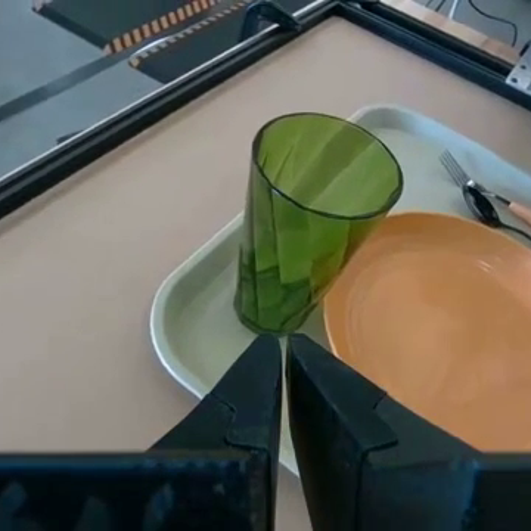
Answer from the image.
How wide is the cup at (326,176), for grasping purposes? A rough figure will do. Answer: 80 mm
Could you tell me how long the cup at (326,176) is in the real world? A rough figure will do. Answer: 146 mm
